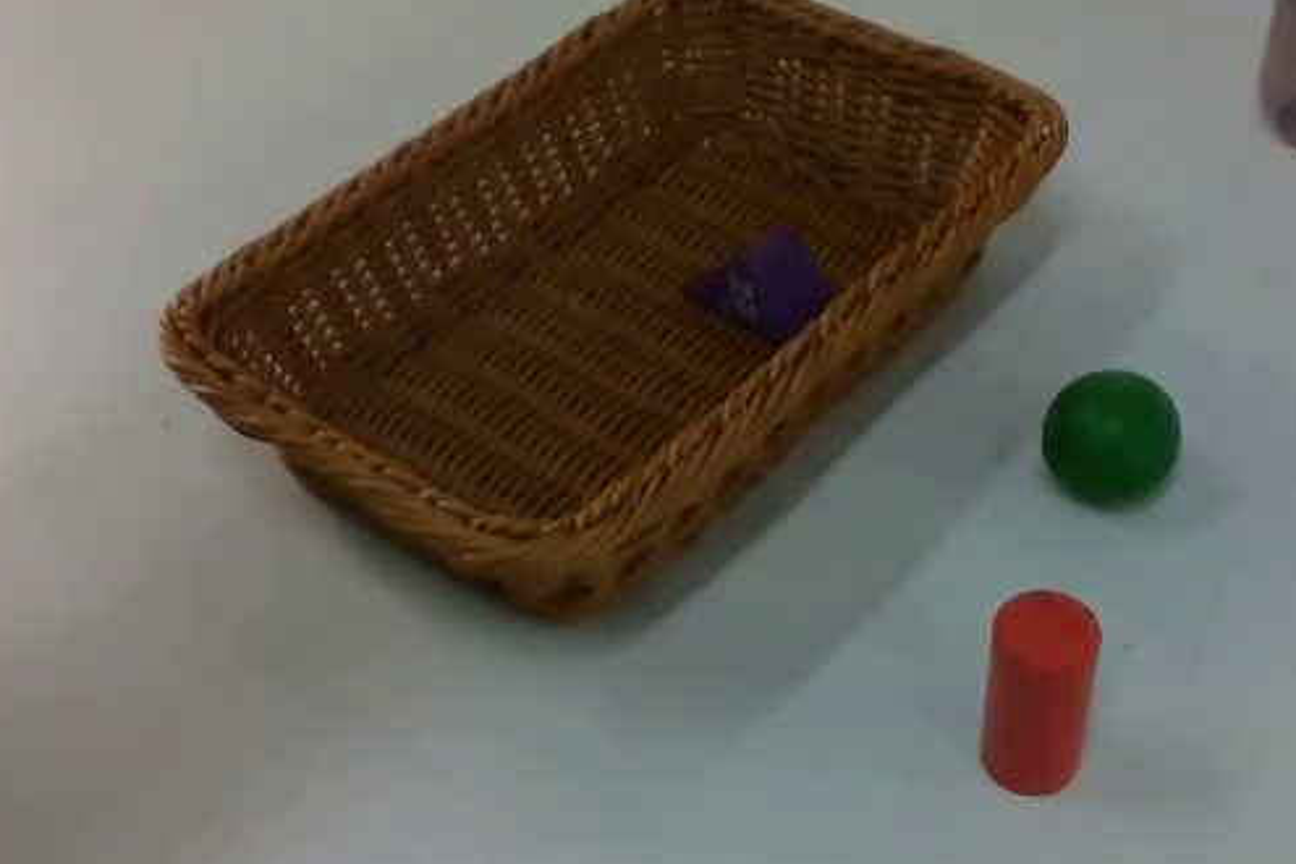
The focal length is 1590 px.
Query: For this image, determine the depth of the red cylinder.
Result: 42.3 centimetres
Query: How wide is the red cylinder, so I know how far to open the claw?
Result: 2.8 centimetres
